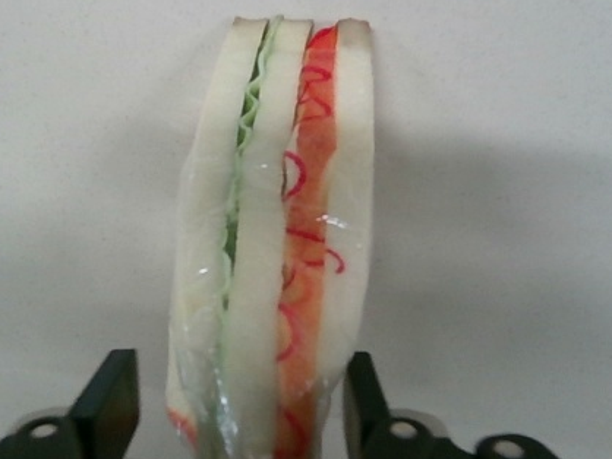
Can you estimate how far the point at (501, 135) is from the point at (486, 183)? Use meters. My estimate is 0.018 m.
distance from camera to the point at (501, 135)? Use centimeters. Maybe 20.3 cm.
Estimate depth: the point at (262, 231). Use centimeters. Depth: 14.7 cm.
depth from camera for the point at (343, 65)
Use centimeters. Its depth is about 17.4 cm.
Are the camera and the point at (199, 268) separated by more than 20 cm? no
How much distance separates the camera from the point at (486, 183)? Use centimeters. I'd say 20.9 cm.
